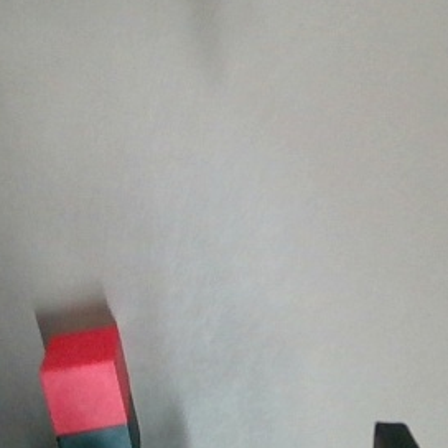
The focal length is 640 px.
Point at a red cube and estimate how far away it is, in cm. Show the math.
Location: (84, 379)
Endpoints: (76, 333), (94, 429)
Size in the image = √((94 - 76)² + (429 - 333)²) = 98 px
Actual size ≈ 4.5 cm
Distance from the camera = focal length × actual size / size in the image = 640 × 4.5 / 98 = 29.4 cm
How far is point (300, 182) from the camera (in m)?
0.302
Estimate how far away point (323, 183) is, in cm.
30.4
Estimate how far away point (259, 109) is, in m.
0.288
